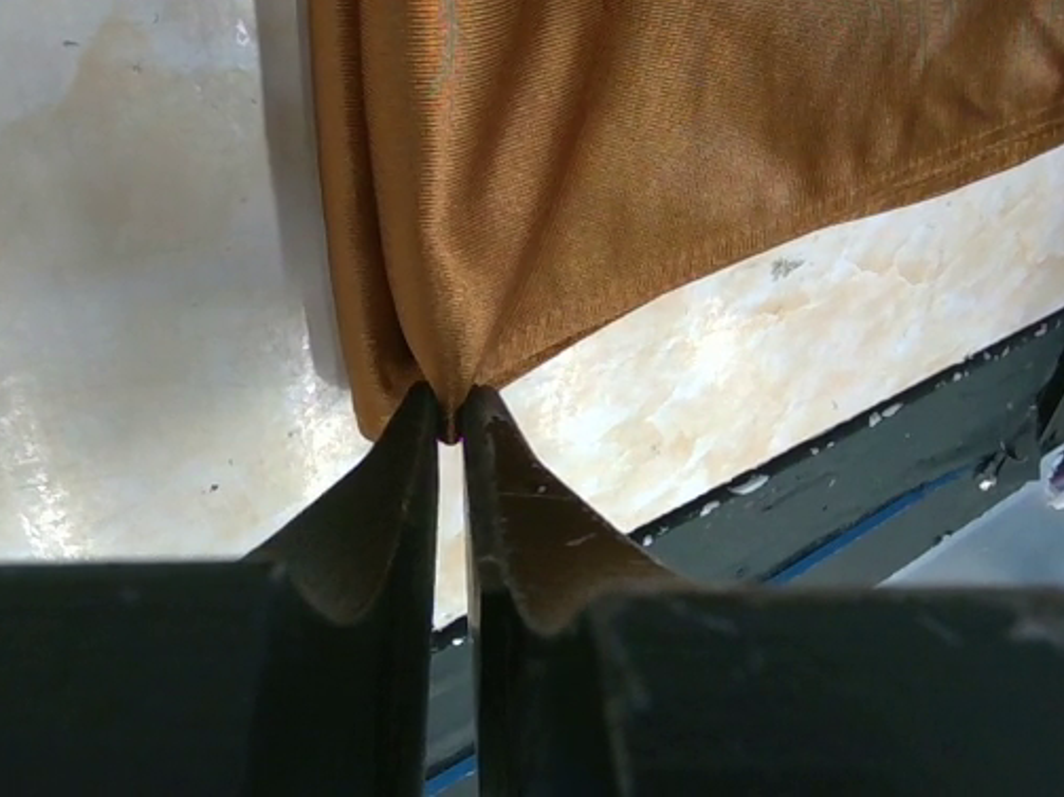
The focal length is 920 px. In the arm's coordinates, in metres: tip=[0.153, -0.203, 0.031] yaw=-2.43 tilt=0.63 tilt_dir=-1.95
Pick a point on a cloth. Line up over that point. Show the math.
Cloth: pixel (709, 13)
Going straight down, the gripper lands at: (410, 364)
Error right in the image ≈ 0.067 m
Error up in the image ≈ 0.048 m
Image right, in the arm's axes = (cos(yaw), sin(yaw)) = (cos(-2.43), sin(-2.43)) = (-0.757, -0.653)
Image up, in the arm's axes = (-sin(yaw), cos(yaw)) = (0.653, -0.757)
Move = error right × image right + error up × image up = 0.067 × (-0.757, -0.653) + 0.048 × (0.653, -0.757) = (-0.019, -0.080) m
Goal = tip + move = (0.153, -0.203) + (-0.019, -0.080) = (0.134, -0.283) m
Length of the move = √((-0.019)² + (-0.080)²) = 0.082 m
Lined up before the move (within 0.02 m)? 0.082 ≥ 0.02, so no
